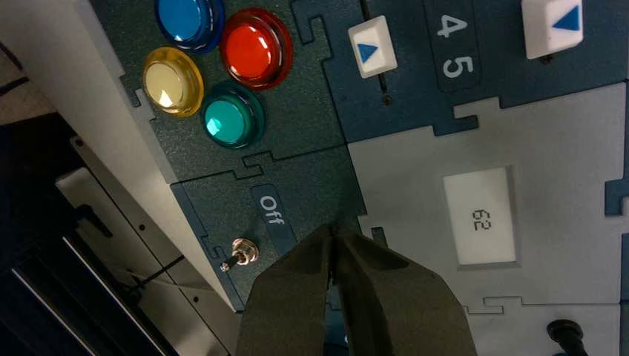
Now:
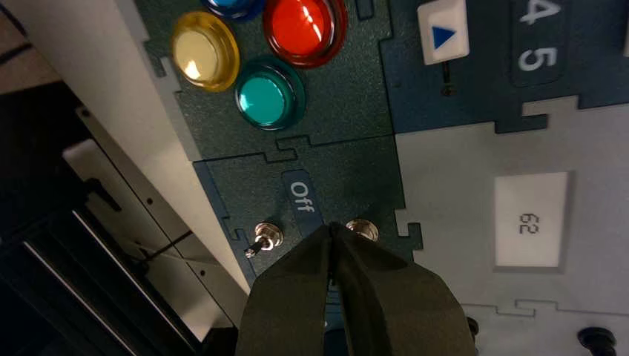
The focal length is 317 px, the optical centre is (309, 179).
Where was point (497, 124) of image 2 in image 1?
[434, 128]
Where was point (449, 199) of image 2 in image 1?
[405, 201]
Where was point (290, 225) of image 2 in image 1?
[264, 238]
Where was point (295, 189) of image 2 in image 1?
[264, 203]
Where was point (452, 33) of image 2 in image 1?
[375, 47]
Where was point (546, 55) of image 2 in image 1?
[464, 63]
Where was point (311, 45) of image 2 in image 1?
[263, 68]
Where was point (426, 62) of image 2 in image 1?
[363, 76]
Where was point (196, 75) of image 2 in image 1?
[169, 102]
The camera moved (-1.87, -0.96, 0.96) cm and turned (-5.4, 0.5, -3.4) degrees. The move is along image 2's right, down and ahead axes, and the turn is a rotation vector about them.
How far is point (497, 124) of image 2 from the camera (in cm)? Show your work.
Match in image 1: (434, 128)
Lens distortion: small
Corrected for the turn = (434, 128) rotated by (5.4, -0.5, 3.4) degrees = (437, 105)
Parallax in x = 437 − 497 = -60 px
Pixels from centre = 437 − 309 = 128 px
Depth = (focal length × move right − pixels from centre × move ahead) / parallax = (317 × (-1.87) − 128 × 0.96) / (-60) = (-592.79 − 122.88) / (-60) = -715.67 / (-60) = 11.9 cm
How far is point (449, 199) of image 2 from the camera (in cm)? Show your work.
Match in image 1: (405, 201)
Lens distortion: small
Corrected for the turn = (405, 201) rotated by (5.4, -0.5, 3.4) degrees = (401, 177)
Parallax in x = 401 − 449 = -48 px
Pixels from centre = 401 − 309 = 92 px
Depth = (focal length × move right − pixels from centre × move ahead) / parallax = (317 × (-1.87) − 92 × 0.96) / (-48) = (-592.79 − 88.32) / (-48) = -681.11 / (-48) = 14.2 cm
